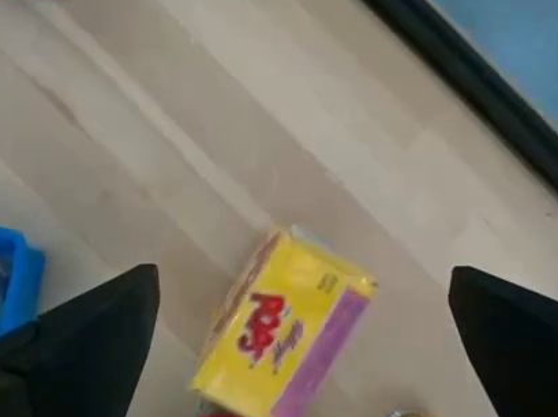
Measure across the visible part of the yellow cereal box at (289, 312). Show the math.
True span ≈ 6.7 cm
Edge pixels: (233, 410), (326, 250)
Span in pixels = √((326 - 233)² + (410 - 250)²) = 185 px
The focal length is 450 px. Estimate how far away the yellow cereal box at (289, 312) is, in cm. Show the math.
Distance from the camera = focal length × true span / span in pixels = 450 × 6.7 / 185 = 16.3 cm
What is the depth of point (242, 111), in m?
0.288
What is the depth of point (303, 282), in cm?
16.1
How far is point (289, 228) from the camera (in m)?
0.285
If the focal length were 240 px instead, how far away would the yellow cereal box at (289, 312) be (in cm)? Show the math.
Distance from the camera = focal length × true span / span in pixels = 240 × 6.7 / 185 = 8.7 cm
